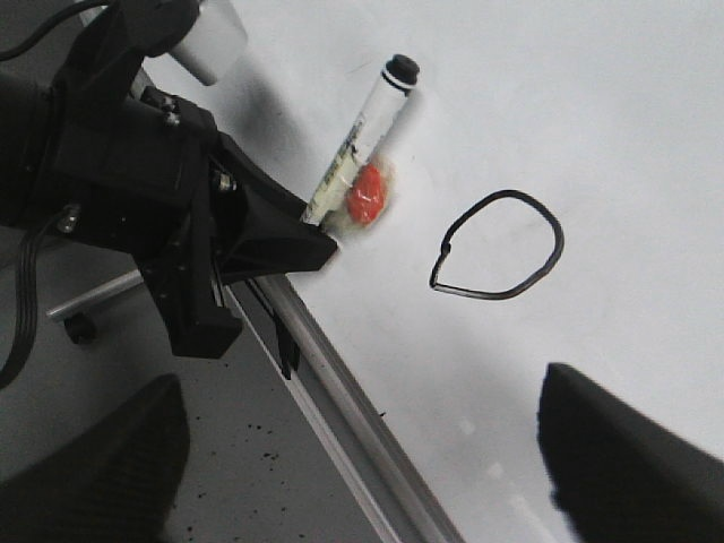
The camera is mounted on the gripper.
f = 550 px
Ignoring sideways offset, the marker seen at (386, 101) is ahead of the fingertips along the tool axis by 14.7 centimeters.
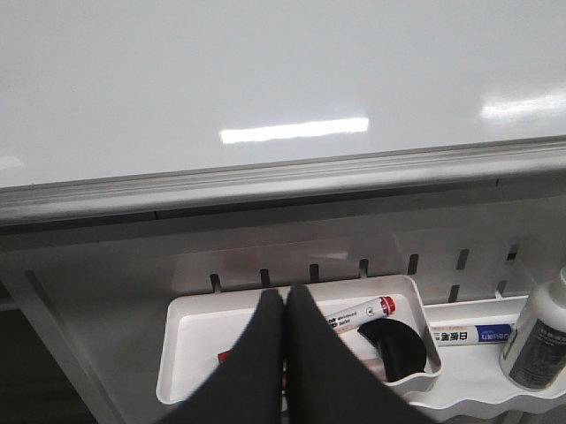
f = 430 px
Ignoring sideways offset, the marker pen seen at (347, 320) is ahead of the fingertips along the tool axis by 19.7 centimeters.
